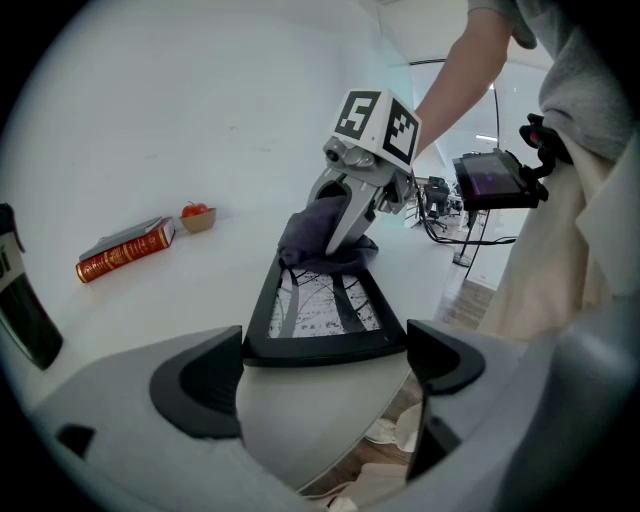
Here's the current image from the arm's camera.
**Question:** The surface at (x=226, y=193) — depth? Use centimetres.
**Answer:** Roughly 46.8 cm.

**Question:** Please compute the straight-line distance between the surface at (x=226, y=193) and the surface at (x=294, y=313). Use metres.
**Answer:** Roughly 0.543 m.

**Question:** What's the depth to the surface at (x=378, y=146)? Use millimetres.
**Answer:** Roughly 109 mm.

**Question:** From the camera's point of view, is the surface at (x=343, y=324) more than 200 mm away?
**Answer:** Nope.

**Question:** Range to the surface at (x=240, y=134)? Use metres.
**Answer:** Roughly 0.417 m.

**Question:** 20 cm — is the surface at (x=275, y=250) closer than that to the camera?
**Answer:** Nope.

